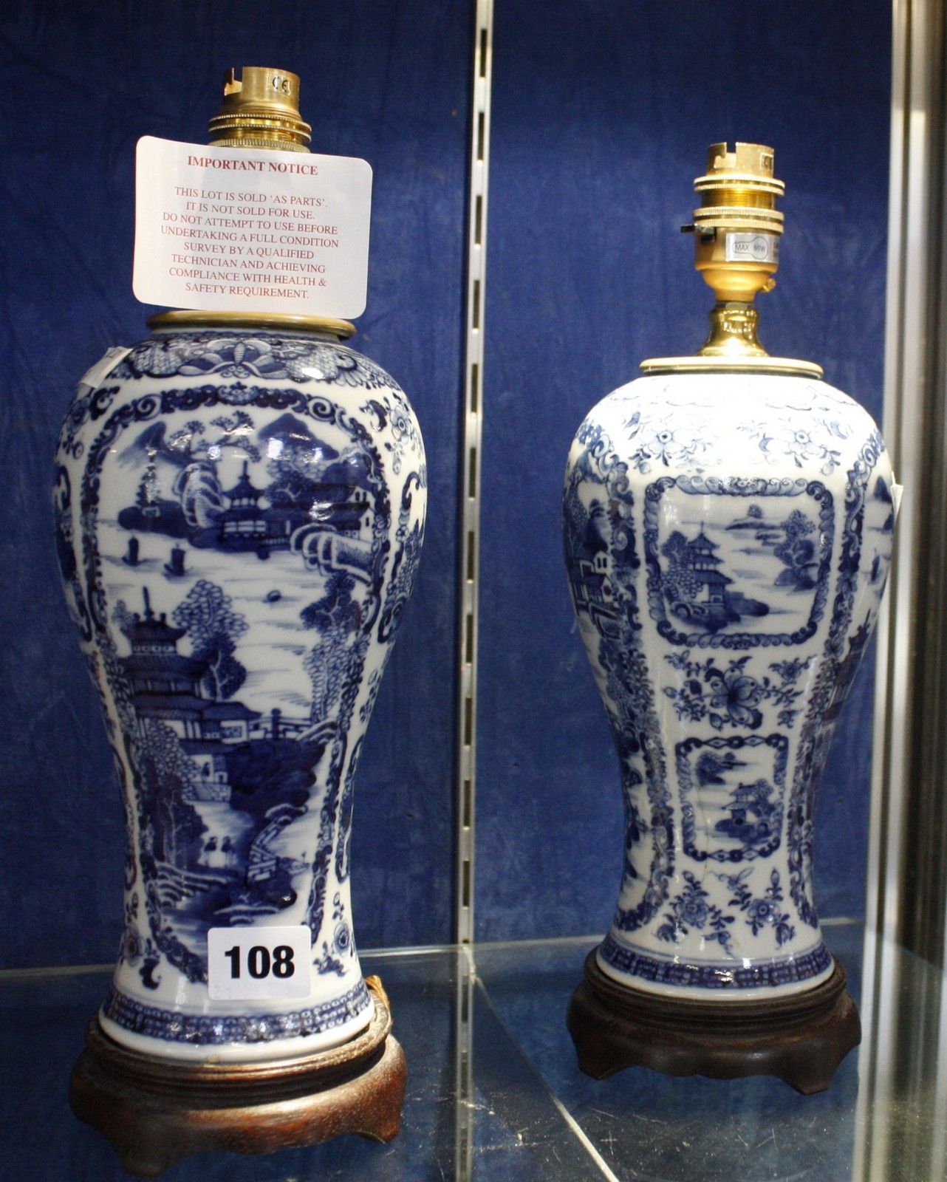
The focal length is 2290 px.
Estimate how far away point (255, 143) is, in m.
0.83
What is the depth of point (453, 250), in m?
1.00
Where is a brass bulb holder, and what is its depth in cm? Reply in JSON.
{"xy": [736, 260], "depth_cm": 91.0}
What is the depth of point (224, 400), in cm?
79.3
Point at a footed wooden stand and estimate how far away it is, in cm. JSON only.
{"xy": [713, 1031], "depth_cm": 88.6}
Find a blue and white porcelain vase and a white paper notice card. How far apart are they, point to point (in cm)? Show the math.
Blue and white porcelain vase: pixel (236, 638), depth ≈ 79.6 cm
White paper notice card: pixel (251, 230), depth ≈ 82.8 cm
Gap in the image plane ≈ 14.7 cm
Depth gap = 82.8 − 79.6 = 3.2 cm
Distance = √(gap in the image plane² + depth gap²) = √(14.7² + 3.2²) = 15.0 cm
